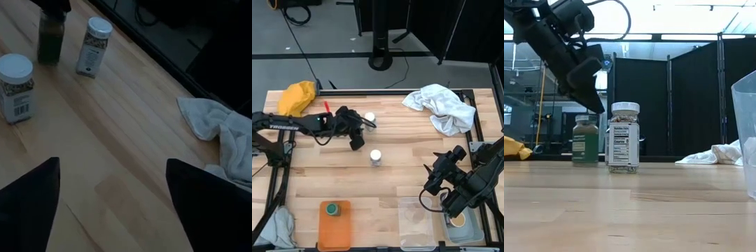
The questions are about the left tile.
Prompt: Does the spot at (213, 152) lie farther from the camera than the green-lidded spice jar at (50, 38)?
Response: Yes

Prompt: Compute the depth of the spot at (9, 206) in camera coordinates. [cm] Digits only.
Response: 6

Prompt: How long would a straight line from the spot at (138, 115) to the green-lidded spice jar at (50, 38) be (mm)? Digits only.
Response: 218

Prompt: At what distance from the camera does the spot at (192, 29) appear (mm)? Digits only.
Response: 2622

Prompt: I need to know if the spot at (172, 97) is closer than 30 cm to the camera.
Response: No

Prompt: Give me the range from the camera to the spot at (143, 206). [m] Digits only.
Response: 0.36

